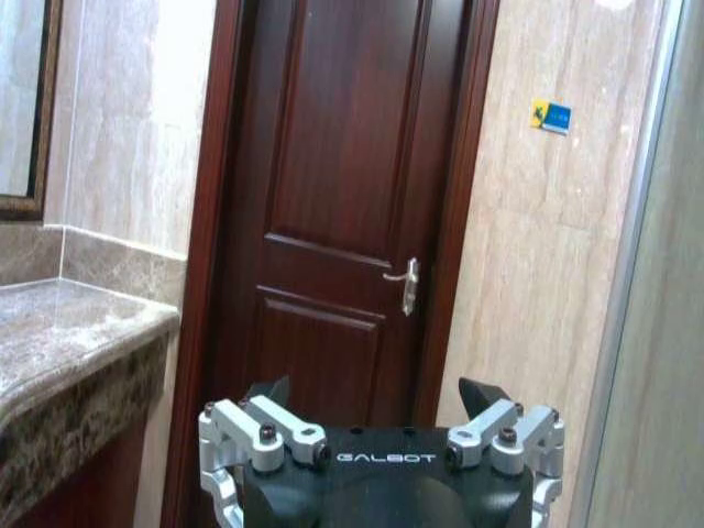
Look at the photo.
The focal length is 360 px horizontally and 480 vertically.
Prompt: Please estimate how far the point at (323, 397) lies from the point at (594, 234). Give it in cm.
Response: Roughly 96.3 centimeters

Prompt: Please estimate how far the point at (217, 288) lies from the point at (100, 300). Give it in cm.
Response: Roughly 30.5 centimeters

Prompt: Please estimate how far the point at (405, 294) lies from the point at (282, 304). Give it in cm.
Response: Roughly 41.0 centimeters

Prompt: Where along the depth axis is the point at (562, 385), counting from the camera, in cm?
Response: Roughly 113.8 centimeters

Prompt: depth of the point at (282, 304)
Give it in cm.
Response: Roughly 118.1 centimeters

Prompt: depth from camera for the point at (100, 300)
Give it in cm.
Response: Roughly 96.2 centimeters

